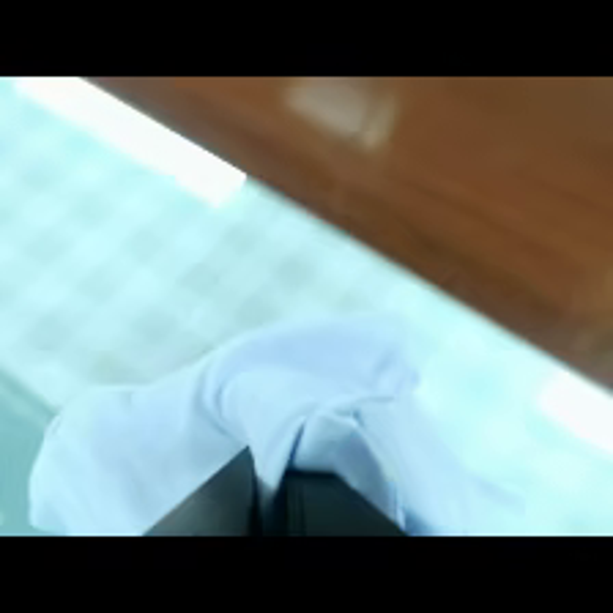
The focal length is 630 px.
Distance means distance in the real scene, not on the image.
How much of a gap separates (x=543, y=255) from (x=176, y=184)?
43.3cm

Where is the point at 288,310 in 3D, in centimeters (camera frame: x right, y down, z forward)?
(2.4, -3.3, 68.1)

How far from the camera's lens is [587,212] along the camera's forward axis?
70.3 cm

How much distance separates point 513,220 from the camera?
2.373ft

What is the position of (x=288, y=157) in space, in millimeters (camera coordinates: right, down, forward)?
(27, -223, 762)

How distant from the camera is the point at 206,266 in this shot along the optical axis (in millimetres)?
700

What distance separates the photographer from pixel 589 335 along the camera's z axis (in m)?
0.69

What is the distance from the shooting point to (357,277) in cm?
70.5

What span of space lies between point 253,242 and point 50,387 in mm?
273

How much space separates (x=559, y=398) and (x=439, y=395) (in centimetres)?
12.7

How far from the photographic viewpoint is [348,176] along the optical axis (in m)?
0.75

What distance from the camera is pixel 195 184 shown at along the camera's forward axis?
75.1 cm

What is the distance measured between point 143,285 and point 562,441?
46.4 centimetres

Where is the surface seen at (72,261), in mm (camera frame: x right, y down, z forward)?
(-213, -87, 690)

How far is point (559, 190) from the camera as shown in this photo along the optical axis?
70.8 cm

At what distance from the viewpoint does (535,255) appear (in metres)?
0.71

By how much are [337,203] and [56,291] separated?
338mm

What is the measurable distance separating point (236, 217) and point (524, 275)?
0.33 meters
